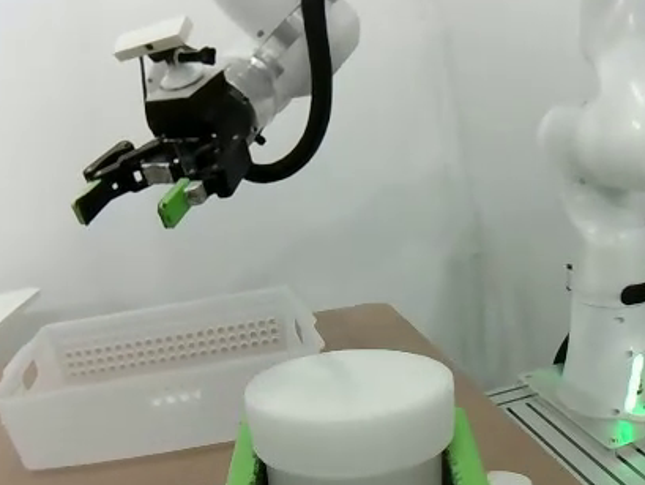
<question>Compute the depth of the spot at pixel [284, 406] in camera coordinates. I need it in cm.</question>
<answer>Estimated at 12 centimeters.</answer>
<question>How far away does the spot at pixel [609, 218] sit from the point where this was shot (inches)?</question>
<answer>About 24 inches.</answer>
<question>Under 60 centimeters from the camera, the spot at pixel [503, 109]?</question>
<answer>no</answer>
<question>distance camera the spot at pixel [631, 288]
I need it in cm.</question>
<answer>I'd estimate 61 centimeters.</answer>
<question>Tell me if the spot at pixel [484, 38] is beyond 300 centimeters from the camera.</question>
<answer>no</answer>
